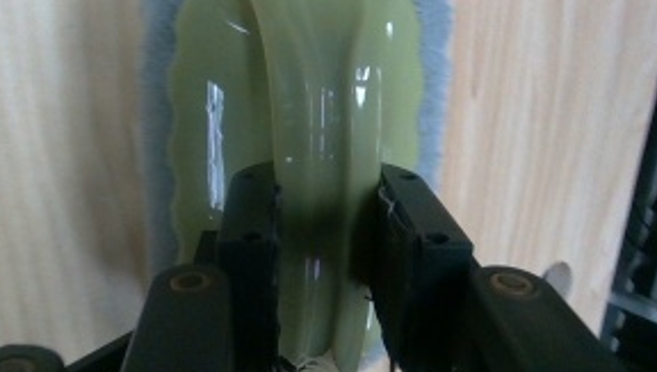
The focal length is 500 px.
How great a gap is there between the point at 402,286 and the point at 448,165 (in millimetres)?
174

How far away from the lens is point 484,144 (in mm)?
260

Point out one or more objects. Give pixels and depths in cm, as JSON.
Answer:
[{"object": "pale green glossy scrubber", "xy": [304, 49], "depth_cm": 8.7}]

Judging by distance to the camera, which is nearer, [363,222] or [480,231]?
[363,222]

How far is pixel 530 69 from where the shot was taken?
0.265m

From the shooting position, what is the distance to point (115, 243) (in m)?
0.154

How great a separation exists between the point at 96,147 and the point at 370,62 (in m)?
0.093

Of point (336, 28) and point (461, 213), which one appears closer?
point (336, 28)

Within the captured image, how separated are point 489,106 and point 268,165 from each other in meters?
0.184

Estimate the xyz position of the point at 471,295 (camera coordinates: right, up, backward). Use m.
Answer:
(0.020, -0.016, -0.075)

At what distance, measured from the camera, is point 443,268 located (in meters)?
0.077

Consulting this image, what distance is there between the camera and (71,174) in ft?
0.458

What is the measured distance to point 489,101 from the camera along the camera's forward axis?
25.2 cm

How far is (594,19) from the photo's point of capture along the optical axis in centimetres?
28.9

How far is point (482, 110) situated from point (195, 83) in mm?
184

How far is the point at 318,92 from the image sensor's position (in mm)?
88

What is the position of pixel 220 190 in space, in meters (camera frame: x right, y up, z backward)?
(-0.023, -0.001, -0.104)
